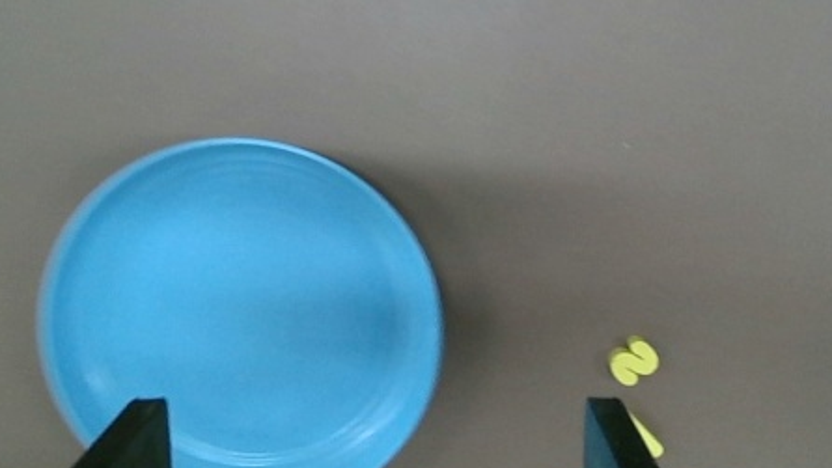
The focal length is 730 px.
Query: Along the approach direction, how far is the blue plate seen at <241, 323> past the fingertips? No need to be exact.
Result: approx. 0.21 meters
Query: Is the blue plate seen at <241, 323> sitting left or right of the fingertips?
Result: left
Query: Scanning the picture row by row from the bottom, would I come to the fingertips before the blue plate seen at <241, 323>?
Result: yes
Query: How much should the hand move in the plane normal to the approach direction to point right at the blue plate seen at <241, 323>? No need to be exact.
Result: left 0.09 meters / down 0.05 meters
